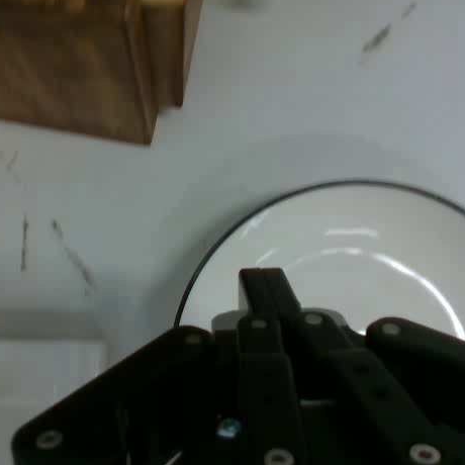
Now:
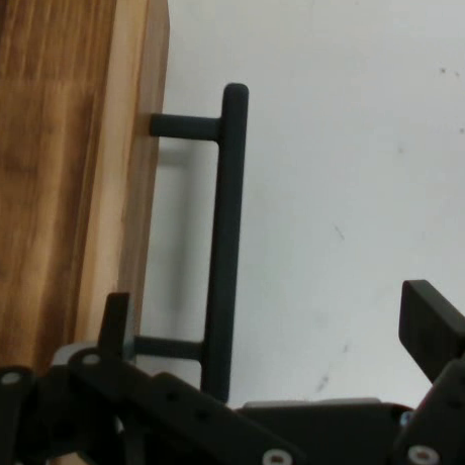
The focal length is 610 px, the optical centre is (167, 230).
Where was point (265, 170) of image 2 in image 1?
out of view
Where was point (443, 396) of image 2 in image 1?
on the gripper
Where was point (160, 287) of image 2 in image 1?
out of view
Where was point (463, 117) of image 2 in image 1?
out of view
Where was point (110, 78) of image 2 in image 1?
out of view
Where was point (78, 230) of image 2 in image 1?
out of view
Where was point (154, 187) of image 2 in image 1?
out of view
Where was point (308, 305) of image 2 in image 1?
out of view
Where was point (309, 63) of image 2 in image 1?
out of view
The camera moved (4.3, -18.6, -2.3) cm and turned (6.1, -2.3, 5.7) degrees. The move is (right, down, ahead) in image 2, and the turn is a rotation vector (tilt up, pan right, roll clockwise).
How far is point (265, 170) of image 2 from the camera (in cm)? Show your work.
Same point in image 1: out of view, so can't triangulate
Estimated depth: about 40.3 cm
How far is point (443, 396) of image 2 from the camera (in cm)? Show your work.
Same point in image 1: it moves with the camera, so can't triangulate
Estimated depth: about 10.8 cm
